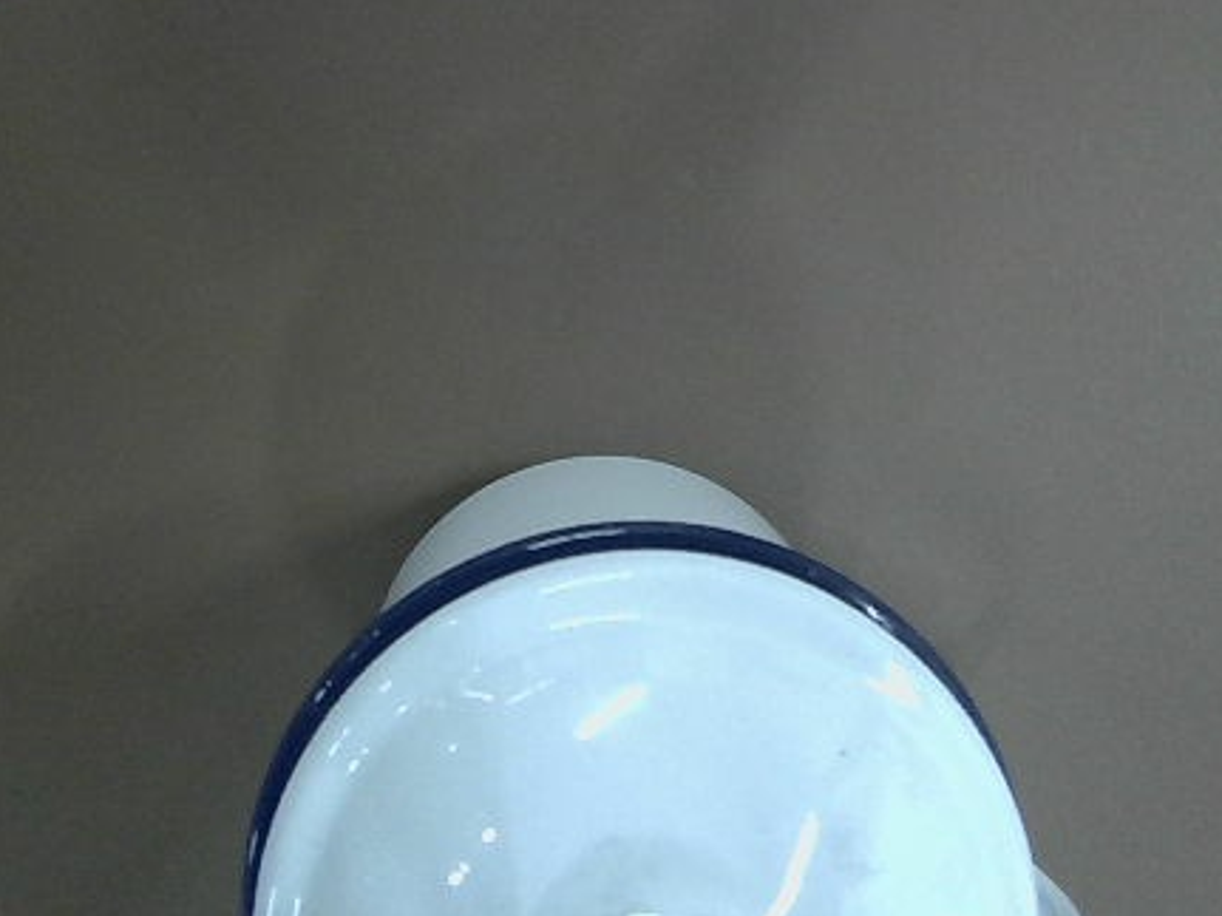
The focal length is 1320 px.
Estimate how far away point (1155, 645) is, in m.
0.289
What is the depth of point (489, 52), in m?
0.288
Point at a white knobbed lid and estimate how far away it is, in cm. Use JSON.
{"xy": [630, 786], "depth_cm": 16.9}
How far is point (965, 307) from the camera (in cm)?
28.9
